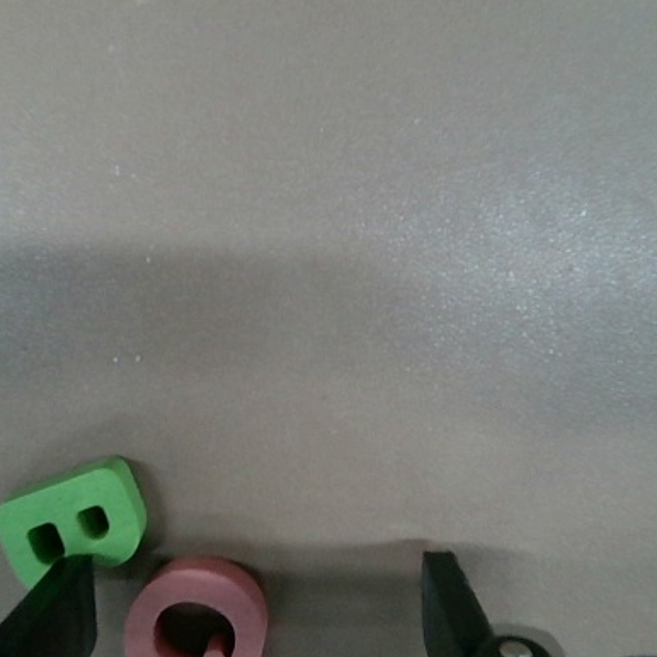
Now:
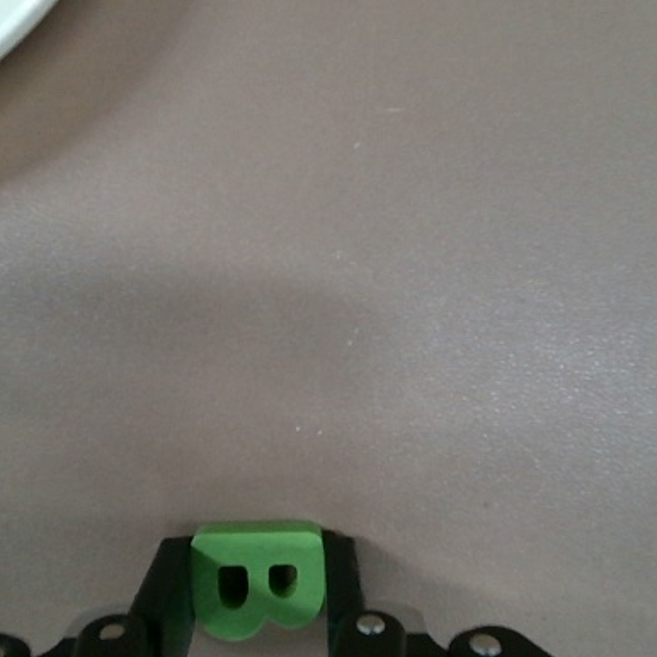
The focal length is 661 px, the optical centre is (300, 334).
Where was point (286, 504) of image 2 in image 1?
[122, 436]
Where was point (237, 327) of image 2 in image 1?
[31, 268]
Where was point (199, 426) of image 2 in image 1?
[18, 376]
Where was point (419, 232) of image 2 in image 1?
[196, 127]
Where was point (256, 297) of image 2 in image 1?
[43, 232]
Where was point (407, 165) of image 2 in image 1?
[168, 58]
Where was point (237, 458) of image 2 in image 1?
[62, 401]
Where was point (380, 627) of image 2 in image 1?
on the gripper
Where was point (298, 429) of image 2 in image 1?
[117, 359]
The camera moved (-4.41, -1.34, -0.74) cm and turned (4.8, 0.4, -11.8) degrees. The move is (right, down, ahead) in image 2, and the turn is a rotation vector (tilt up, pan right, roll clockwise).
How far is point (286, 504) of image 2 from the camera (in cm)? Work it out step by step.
Match in image 1: (122, 436)
Lens distortion: small
Without the rotation = (122, 436) rotated by (-4.8, -0.4, 11.8) degrees = (91, 453)
Shift in x = 91 - 286 = -195 px
Pixels from centre = 91 - 300 = -209 px
Depth = (focal length · move right - pixels from centre · move ahead) / shift = (661 · (-4.41) - (-209) · (-0.74)) / (-195) = (-2915.01 - 154.66) / (-195) = -3069.67 / (-195) = 15.7 cm
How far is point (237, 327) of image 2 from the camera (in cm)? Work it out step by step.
Match in image 1: (31, 268)
Lens distortion: small
Without the rotation = (31, 268) rotated by (-4.8, -0.4, 11.8) degrees = (41, 269)
Shift in x = 41 - 237 = -196 px
Pixels from centre = 41 - 300 = -259 px
Depth = (focal length · move right - pixels from centre · move ahead) / shift = (661 · (-4.41) - (-259) · (-0.74)) / (-196) = (-2915.01 - 191.66) / (-196) = -3106.67 / (-196) = 15.9 cm
